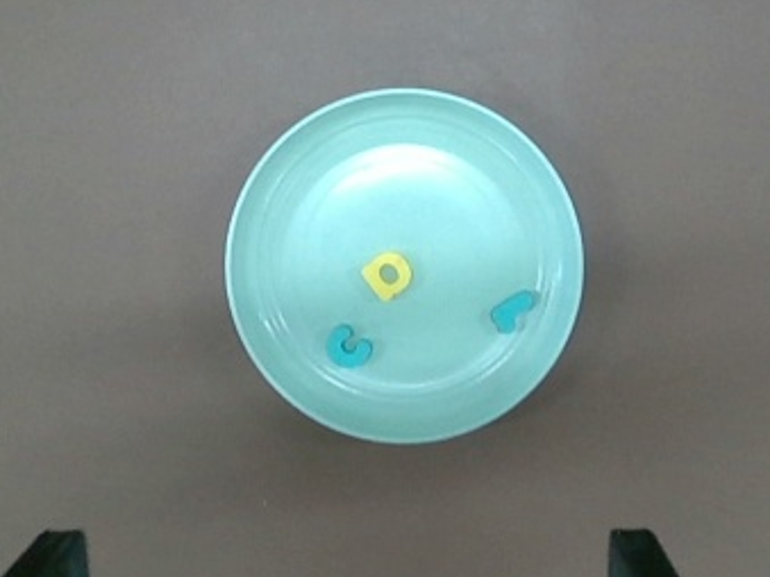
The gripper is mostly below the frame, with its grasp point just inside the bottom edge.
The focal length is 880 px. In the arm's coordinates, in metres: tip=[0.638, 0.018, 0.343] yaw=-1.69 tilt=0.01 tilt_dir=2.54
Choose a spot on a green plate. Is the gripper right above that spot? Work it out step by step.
Green plate: pixel (407, 235)
Where the gripper would land: (392, 268)
Gap right in the image ≈ 0.009 m
Gap up in the image ≈ 0.018 m
Image right, in the arm's axes = (cos(yaw), sin(yaw)) = (cos(-1.69), sin(-1.69)) = (-0.119, -0.993)
Image up, in the arm's axes = (-sin(yaw), cos(yaw)) = (0.993, -0.119)
Move = gap right × image right + gap up × image up = 0.009 × (-0.119, -0.993) + 0.018 × (0.993, -0.119) = (0.017, -0.011) m
New position = tip + move = (0.638, 0.018) + (0.017, -0.011) = (0.655, 0.007) m
Length of the move = √(0.017² + (-0.011)²) = 0.02025 m
Lined up (within 0.02 m)? 0.02025 ≥ 0.02, so no
